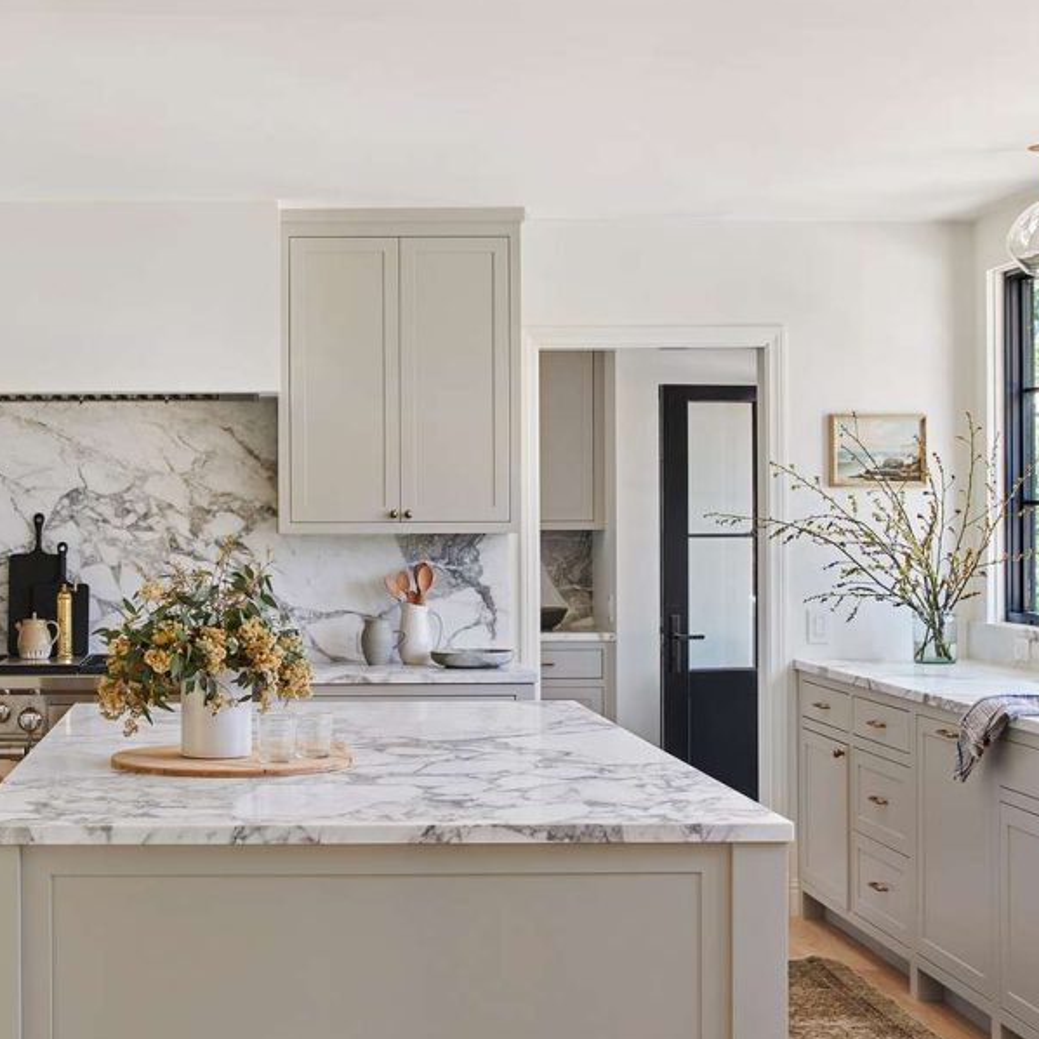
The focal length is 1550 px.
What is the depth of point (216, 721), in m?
3.023
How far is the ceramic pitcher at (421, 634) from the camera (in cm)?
548.0
